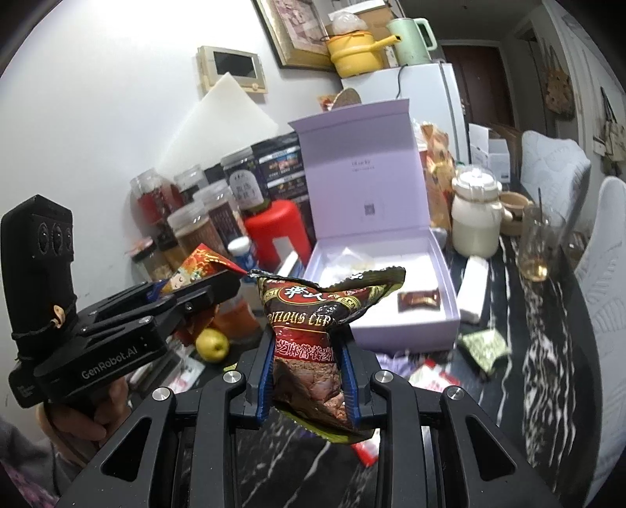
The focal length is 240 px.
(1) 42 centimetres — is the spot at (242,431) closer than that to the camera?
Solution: yes
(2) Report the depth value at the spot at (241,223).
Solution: approx. 37.2 centimetres
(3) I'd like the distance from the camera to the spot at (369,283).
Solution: approx. 10.9 centimetres
